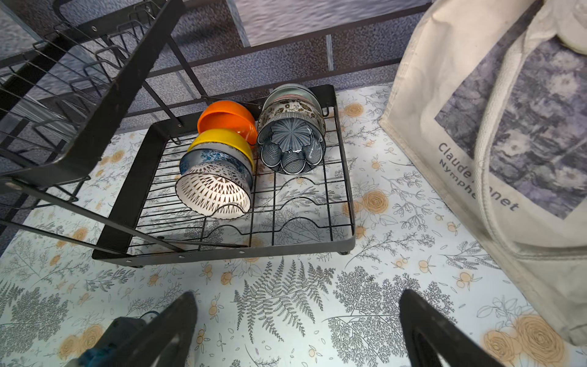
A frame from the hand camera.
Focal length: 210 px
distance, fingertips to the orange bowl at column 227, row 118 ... 14.0 inches.
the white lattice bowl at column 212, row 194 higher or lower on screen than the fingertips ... Higher.
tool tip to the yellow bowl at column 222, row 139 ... 11.2 inches.
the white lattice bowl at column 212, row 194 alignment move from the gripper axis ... 6.1 inches to the left, then 3.7 inches down.
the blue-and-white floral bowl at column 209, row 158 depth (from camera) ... 12.0 inches.
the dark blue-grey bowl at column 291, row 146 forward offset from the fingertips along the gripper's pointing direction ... 12.5 inches.
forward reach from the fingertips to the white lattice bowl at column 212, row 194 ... 10.4 inches.
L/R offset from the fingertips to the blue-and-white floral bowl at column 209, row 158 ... 5.2 inches to the left.
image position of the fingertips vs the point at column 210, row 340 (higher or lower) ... Higher.
